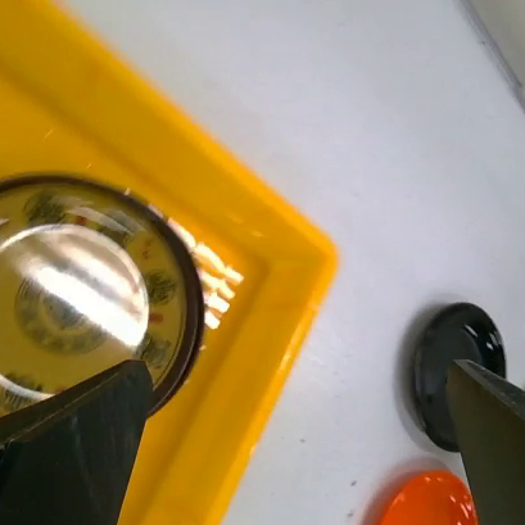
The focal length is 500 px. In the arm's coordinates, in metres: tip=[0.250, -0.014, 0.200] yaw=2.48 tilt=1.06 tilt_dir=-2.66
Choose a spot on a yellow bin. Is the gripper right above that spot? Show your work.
Yellow bin: at (30, 103)
Where the gripper would land: (114, 349)
Error right in the image ≈ -0.047 m
Error up in the image ≈ 0.142 m
Image right, in the arm's axes = (cos(yaw), sin(yaw)) = (cos(2.48), sin(2.48)) = (-0.789, 0.614)
Image up, in the arm's axes = (-sin(yaw), cos(yaw)) = (-0.614, -0.789)
Move = error right * image right + error up * image up = -0.047 * (-0.789, 0.614) + 0.142 * (-0.614, -0.789) = (-0.050, -0.141) m
New position = tip + move = (0.250, -0.014) + (-0.050, -0.141) = (0.200, -0.155) m
Length of the move = sqrt((-0.050)^2 + (-0.141)^2) = 0.150 m
Lined up (within 0.02 m)? 0.150 >= 0.02, so no
